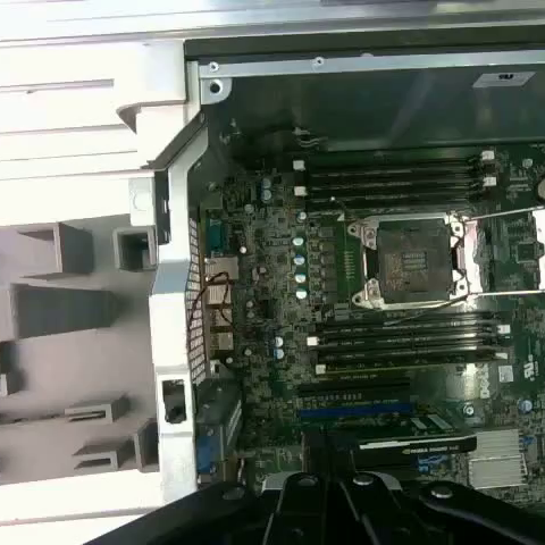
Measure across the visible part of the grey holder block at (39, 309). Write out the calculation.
Actual size ≈ 2.8 cm
Opposite edges: (38, 286), (42, 335)
Size in the image = sqrt((42 - 38)^2 + (335 - 286)^2) = 49 px
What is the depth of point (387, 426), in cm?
30.8
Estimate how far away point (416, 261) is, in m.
0.359
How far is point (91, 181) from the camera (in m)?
0.377
